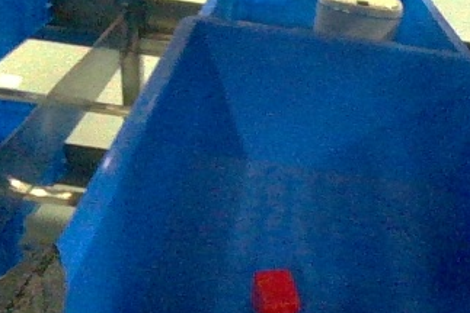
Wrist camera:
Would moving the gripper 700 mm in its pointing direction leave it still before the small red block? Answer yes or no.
no
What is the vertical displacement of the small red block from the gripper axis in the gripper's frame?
down by 292 mm
